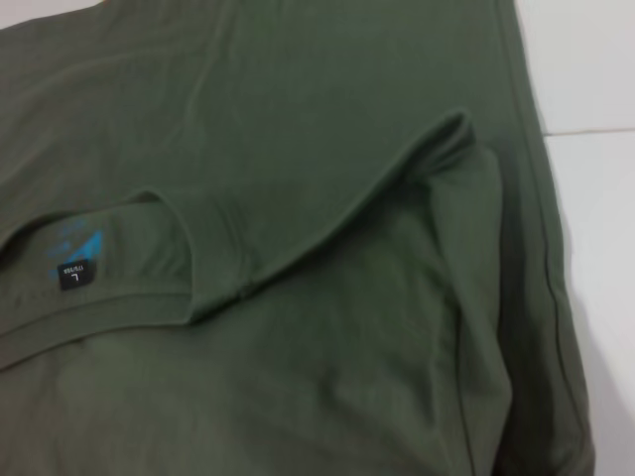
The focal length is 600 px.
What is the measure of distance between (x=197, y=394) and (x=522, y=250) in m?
0.156

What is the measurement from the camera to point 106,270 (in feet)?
1.077

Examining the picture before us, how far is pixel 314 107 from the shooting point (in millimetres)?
358

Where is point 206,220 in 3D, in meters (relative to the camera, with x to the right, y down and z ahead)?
(-0.064, -0.011, 0.328)

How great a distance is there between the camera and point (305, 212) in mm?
312

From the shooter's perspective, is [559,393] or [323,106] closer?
[559,393]

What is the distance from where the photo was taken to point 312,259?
0.290 m

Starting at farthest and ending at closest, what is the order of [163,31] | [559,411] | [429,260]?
[163,31] > [429,260] > [559,411]

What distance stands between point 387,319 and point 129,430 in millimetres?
124

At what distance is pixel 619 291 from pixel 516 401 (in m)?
0.062

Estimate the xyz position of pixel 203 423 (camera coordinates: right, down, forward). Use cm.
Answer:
(-5.1, 7.9, 25.9)

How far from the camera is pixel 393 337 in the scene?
0.256m

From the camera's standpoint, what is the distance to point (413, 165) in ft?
0.939

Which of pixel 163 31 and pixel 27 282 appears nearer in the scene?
pixel 27 282

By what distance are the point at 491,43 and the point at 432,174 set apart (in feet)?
0.360

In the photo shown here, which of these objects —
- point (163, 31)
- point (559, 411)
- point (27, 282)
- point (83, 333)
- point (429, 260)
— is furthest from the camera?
point (163, 31)

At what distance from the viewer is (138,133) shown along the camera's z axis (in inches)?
15.41

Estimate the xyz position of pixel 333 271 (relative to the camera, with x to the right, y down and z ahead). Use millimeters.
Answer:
(5, 15, 284)

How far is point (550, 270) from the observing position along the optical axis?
0.255m

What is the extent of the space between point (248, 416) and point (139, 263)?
115 millimetres

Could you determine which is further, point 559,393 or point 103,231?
point 103,231

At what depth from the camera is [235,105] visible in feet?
1.248

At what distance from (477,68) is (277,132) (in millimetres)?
119
